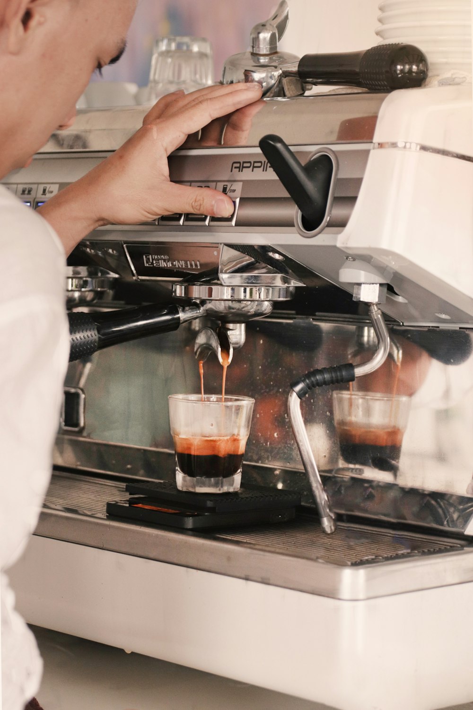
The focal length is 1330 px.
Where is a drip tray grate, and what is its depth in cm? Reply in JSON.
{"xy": [262, 537], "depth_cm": 112.5}
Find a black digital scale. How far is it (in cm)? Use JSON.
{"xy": [203, 506], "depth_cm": 115.3}
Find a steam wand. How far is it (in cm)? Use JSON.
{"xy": [319, 382], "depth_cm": 112.3}
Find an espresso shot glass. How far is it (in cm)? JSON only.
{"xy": [209, 441], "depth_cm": 117.6}
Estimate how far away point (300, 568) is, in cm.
103.5
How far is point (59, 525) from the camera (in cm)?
118.0
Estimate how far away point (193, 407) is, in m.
1.18
